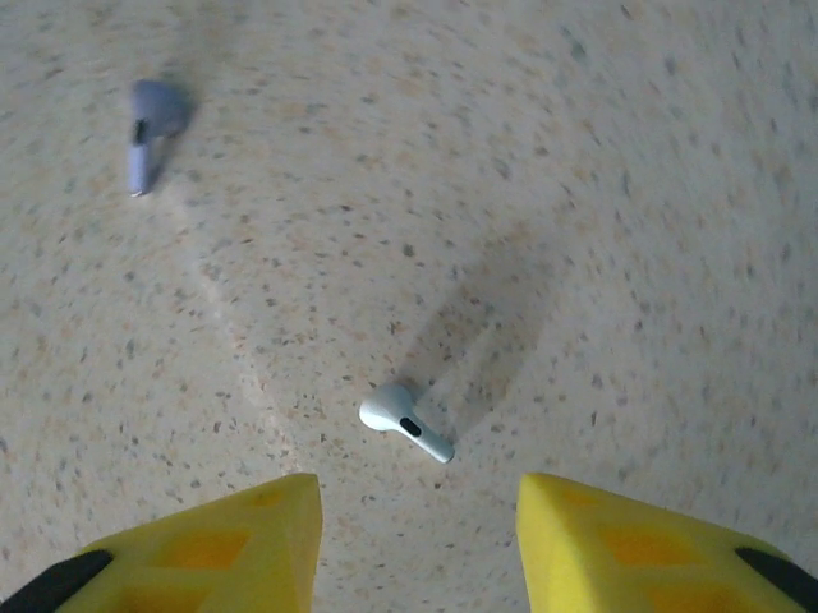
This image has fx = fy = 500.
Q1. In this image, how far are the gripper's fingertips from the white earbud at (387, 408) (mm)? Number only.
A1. 57

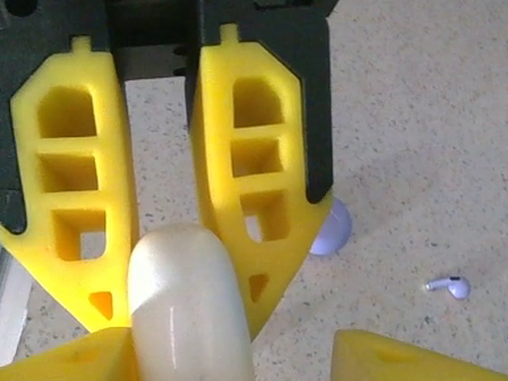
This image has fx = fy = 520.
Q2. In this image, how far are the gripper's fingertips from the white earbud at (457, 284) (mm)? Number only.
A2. 343

